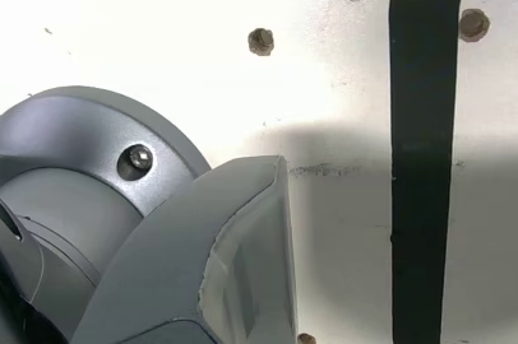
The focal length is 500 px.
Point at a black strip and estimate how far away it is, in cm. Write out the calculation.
Pixel: (424, 168)
Endpoints: (392, 172), (450, 174)
Apparent span = sqrt((450 - 392)^2 + (174 - 172)^2) = 58 px
Actual span ≈ 2.0 cm
Depth = focal length * actual span / apparent span = 500 * 2.0 / 58 = 17.2 cm
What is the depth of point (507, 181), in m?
0.168
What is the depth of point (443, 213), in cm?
18.0
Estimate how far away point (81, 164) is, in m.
0.175
